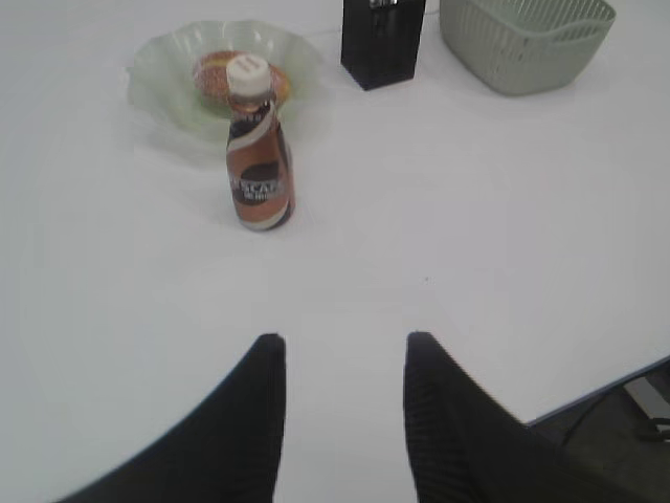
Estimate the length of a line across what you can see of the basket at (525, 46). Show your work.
Real span: about 17.9 cm
Edge pixels: (449, 47), (598, 47)
Apparent span = 598 - 449 = 149 px
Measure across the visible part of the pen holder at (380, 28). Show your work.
Real span: about 9.4 cm
Edge pixels: (342, 45), (418, 45)
Apparent span = 418 - 342 = 76 px
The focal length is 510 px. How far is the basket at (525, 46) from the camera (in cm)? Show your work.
Depth = focal length * real span / apparent span = 510 * 17.9 / 149 = 61.3 cm
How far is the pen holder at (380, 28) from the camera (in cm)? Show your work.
Depth = focal length * real span / apparent span = 510 * 9.4 / 76 = 63.1 cm
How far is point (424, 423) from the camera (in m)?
0.099
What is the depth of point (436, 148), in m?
0.576
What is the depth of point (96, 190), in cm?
52.2
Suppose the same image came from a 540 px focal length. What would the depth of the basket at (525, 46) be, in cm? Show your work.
Depth = focal length * real span / apparent span = 540 * 17.9 / 149 = 64.9 cm
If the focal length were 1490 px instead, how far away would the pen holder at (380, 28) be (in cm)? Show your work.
Depth = focal length * real span / apparent span = 1490 * 9.4 / 76 = 184.3 cm
